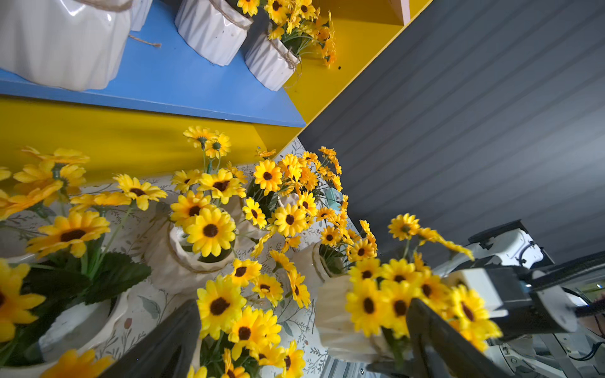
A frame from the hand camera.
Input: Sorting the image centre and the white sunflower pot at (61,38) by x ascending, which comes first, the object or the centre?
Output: the object
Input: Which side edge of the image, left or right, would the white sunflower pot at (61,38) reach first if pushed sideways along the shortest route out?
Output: left
